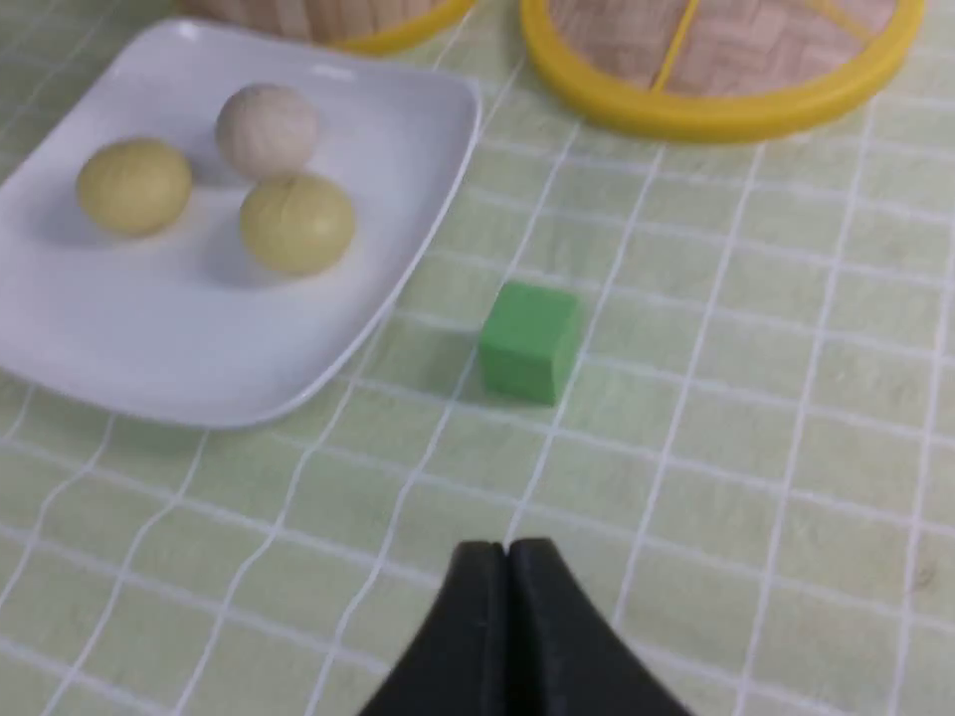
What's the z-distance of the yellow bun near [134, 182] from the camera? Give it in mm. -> Roughly 454 mm from the viewpoint.
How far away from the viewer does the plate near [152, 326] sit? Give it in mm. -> It's roughly 444 mm from the lens.
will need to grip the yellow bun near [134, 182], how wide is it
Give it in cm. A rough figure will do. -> Best guess: 6 cm.
